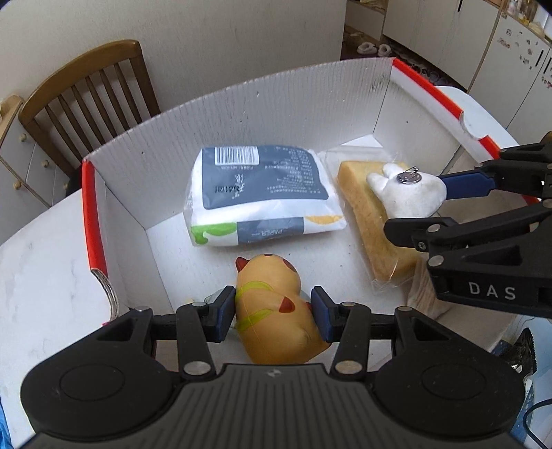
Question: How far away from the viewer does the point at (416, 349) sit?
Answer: 6.2 cm.

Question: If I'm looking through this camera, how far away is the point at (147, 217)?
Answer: 21.4 cm.

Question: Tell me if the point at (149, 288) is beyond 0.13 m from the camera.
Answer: Yes.

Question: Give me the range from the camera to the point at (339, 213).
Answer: 18.1 cm.

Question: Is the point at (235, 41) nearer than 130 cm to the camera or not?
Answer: Yes.

